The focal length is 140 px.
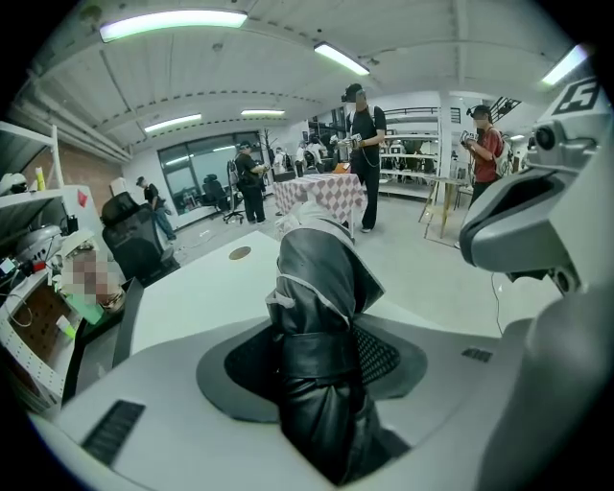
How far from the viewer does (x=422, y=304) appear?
0.895 metres

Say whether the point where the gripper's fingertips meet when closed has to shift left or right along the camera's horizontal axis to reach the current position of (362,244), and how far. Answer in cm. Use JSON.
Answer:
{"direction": "right", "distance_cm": 62.0}

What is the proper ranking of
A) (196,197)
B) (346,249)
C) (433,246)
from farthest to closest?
1. (196,197)
2. (433,246)
3. (346,249)

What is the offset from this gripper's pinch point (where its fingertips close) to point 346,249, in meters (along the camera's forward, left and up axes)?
(0.003, -0.021, 0.048)

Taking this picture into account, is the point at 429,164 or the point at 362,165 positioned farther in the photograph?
the point at 429,164

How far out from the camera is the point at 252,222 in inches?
110.19

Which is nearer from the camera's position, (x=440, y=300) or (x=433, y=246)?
(x=440, y=300)

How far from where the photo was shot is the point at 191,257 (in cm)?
198.4

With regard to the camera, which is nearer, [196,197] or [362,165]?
[362,165]

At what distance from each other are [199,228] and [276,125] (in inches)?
174.47

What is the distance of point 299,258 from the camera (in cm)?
10.4

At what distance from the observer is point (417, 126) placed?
8.004 feet

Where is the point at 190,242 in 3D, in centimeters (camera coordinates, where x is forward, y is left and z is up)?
(255.1, 251.6, 2.5)

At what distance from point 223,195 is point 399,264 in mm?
3874

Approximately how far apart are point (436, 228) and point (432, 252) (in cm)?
70.6

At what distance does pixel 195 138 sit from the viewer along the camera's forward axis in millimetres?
3138

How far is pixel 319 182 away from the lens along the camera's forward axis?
1147 mm

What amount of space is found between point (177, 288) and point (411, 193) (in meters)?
3.747

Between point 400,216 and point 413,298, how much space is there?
170.2 cm

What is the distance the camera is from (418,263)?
125.9 centimetres

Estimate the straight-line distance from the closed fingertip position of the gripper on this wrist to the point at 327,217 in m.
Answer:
0.079

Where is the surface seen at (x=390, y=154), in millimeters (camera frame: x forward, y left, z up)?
(2731, -1833, 2007)

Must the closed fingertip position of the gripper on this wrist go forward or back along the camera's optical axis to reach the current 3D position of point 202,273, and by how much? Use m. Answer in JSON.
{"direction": "forward", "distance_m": 0.175}

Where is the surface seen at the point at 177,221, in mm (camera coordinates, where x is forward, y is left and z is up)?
(3399, 3954, 665)

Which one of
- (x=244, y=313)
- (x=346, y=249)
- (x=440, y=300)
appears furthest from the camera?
(x=440, y=300)

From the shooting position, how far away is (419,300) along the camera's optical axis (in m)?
0.930

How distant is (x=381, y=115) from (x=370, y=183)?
0.774m
